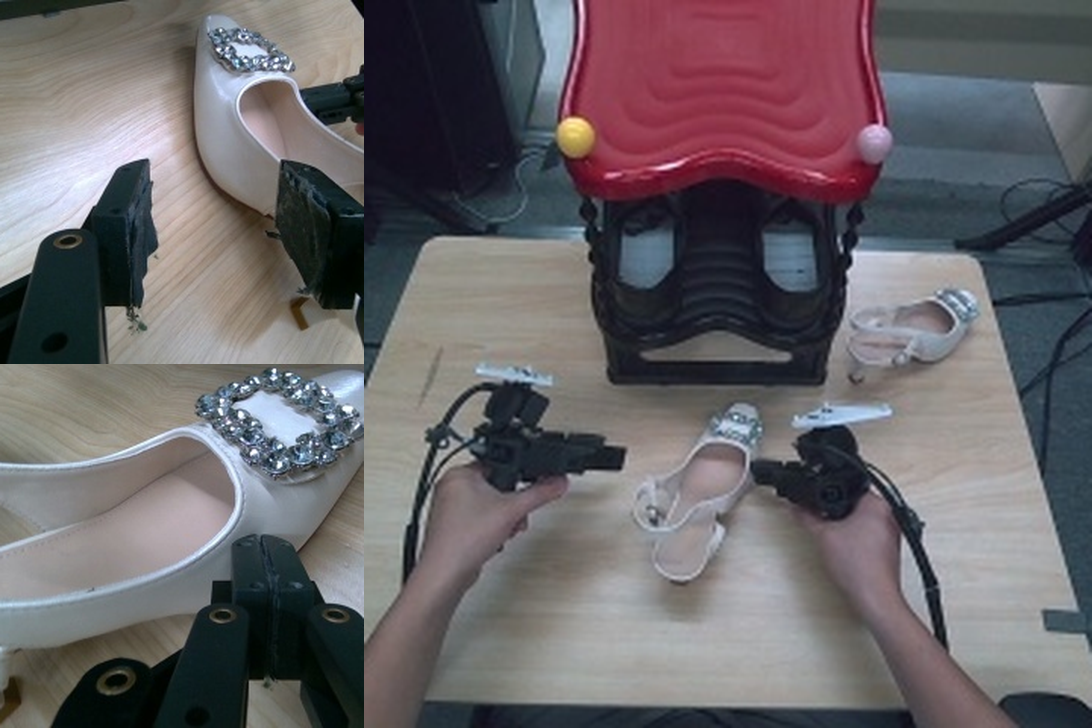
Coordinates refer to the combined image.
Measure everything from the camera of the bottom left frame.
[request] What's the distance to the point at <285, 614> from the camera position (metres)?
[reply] Approx. 0.072 m.
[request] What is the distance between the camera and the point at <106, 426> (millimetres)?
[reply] Approx. 227 mm.
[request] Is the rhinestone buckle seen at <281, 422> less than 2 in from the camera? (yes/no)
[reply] No.
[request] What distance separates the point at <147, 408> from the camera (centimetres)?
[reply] Approx. 21.6 cm.
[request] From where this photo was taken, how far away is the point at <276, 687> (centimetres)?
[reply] Approx. 10.8 cm.
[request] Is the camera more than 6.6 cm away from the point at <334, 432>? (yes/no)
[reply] Yes.
